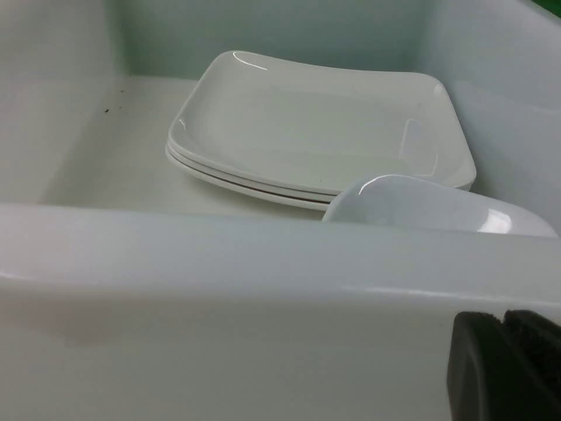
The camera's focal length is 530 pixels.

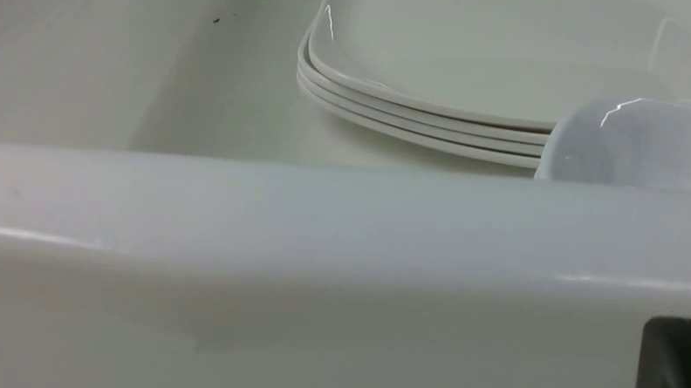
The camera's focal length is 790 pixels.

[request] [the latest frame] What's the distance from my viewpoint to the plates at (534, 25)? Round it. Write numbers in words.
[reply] Forty-six centimetres
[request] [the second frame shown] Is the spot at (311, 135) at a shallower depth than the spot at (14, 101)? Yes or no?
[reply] No
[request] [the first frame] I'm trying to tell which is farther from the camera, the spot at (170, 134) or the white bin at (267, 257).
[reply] The spot at (170, 134)
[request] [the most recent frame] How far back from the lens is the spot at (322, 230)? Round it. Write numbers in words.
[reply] Fourteen centimetres
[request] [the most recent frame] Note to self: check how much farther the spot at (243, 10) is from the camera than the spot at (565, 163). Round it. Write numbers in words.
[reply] Twenty-four centimetres
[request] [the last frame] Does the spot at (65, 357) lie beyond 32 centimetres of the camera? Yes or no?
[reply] No
